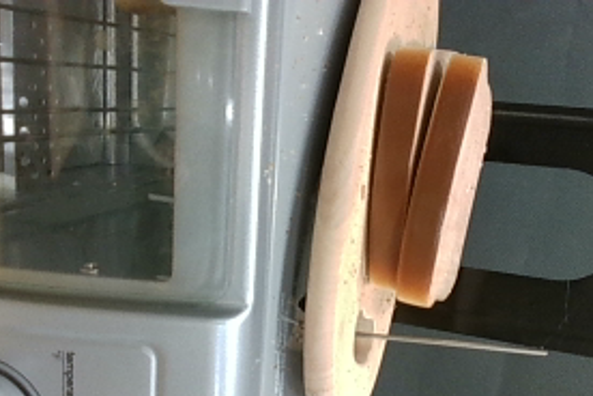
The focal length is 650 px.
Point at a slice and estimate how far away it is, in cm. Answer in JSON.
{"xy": [443, 194], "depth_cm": 21.0}
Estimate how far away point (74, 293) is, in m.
0.194
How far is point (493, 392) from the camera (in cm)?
49.4
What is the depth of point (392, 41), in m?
0.227
